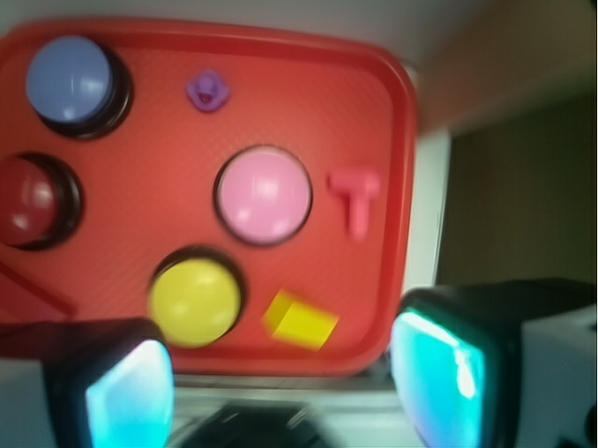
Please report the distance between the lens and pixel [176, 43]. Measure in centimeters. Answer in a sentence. In this image, the depth of pixel [176, 43] is roughly 25.3 cm.
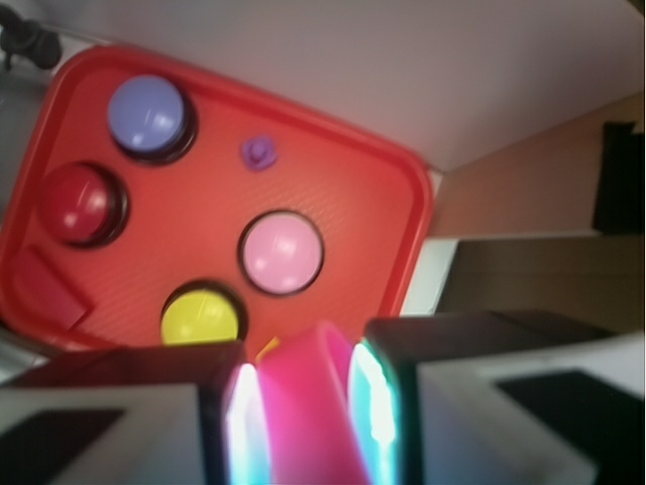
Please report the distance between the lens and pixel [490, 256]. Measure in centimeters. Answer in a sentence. In this image, the depth of pixel [490, 256] is roughly 35.5 cm.
